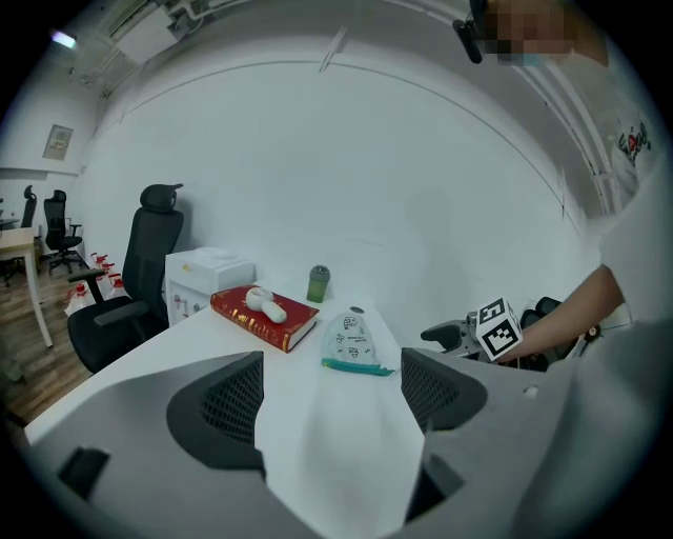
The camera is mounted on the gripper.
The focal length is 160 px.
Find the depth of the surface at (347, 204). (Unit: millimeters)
Its depth is about 731 mm.
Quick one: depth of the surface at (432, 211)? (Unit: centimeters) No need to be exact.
About 73 cm from the camera.
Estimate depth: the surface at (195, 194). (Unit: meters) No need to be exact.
Close to 0.72 m.
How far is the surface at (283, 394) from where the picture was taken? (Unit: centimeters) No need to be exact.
The camera is 23 cm from the surface at (283, 394).
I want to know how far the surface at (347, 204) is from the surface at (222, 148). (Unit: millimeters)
Straight line: 824 mm.
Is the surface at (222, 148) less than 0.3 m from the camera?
no
